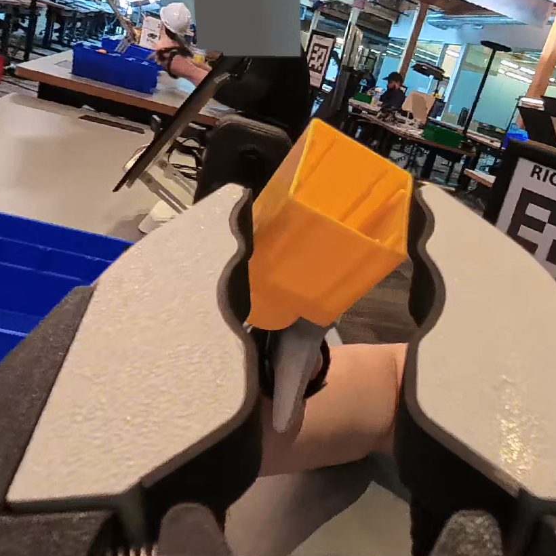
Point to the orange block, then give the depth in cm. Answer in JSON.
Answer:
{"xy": [319, 251], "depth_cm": 13.0}

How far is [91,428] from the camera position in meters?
0.075

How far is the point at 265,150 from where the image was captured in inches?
11.58

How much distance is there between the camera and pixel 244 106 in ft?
5.369

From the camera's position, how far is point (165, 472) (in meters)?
0.069

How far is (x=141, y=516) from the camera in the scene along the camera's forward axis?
68 millimetres

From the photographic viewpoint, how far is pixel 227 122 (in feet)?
0.953

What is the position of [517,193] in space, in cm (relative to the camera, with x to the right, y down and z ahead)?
(39.3, -14.0, 83.6)

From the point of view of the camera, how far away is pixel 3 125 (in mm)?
1412

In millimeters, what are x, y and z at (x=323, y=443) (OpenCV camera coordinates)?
(41, 132, 460)

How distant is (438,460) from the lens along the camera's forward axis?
7.1 centimetres
